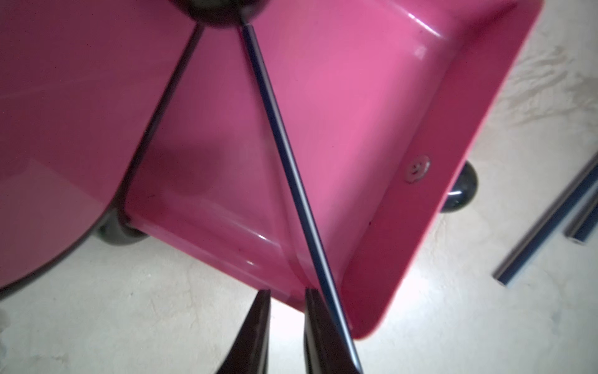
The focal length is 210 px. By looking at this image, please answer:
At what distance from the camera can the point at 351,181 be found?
0.13m

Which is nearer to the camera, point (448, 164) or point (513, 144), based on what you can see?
point (448, 164)

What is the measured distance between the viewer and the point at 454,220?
5.26 inches

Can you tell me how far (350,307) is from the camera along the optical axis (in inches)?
4.28

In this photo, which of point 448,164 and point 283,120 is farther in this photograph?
point 283,120

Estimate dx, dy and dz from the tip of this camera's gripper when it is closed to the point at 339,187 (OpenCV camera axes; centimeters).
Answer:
(2.9, -4.8, 3.3)

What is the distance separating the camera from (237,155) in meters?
0.13

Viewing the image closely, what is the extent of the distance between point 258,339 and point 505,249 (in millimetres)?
163

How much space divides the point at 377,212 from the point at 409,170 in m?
0.03

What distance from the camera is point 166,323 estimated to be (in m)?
0.14

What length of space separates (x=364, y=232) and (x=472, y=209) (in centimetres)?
7.3

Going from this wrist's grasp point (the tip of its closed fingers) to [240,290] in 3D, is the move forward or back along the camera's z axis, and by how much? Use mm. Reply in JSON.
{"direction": "forward", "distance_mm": 41}

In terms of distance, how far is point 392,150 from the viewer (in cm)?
12.9

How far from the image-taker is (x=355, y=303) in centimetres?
10.7

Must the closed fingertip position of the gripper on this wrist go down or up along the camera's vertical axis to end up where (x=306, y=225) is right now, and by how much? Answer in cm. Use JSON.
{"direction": "up", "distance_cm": 3.0}

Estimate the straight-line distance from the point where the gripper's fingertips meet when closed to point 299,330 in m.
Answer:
0.06

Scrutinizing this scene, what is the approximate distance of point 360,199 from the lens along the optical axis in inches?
5.06

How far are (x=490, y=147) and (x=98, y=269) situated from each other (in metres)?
0.26

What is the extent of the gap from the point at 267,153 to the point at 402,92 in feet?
0.29

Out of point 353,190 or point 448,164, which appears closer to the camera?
point 448,164

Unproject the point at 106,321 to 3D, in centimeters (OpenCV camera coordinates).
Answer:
(-12.3, 8.6, 13.8)

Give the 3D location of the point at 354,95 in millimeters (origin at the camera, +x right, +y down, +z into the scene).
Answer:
(37, -49, 125)

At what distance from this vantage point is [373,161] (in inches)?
5.06

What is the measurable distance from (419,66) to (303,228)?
4.52 inches

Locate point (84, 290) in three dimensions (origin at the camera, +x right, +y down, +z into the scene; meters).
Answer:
(-0.137, 0.066, 0.137)
